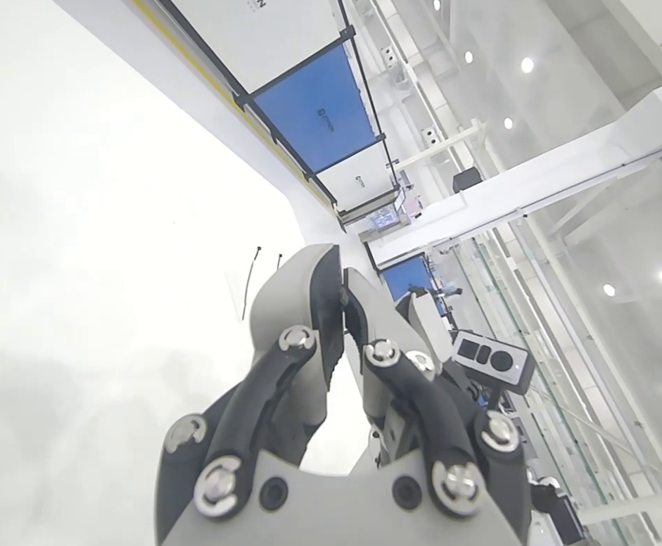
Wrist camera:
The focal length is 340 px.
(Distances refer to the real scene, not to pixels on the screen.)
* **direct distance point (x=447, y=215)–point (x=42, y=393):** 3.67 m
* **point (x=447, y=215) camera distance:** 3.48 m
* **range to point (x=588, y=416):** 4.41 m
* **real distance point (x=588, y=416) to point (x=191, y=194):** 5.95 m
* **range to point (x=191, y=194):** 0.40 m
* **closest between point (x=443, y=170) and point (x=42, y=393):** Point (x=42, y=393)
